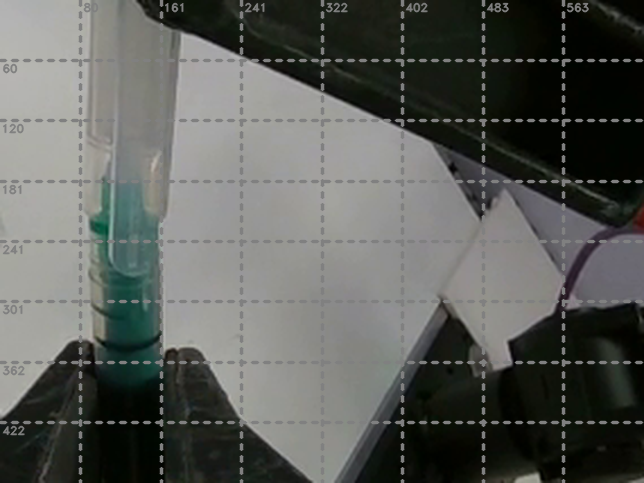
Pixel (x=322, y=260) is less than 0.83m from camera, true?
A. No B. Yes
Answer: B.
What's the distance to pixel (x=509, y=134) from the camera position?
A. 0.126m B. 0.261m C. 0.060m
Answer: A.
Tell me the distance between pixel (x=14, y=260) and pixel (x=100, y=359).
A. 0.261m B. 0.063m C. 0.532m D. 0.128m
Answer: A.
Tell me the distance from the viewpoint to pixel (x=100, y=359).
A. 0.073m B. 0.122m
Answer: B.
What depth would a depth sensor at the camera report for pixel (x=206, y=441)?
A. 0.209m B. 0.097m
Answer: B.
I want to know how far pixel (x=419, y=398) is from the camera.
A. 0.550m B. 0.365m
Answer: A.
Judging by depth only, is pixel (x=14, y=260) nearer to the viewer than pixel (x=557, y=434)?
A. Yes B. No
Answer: A.
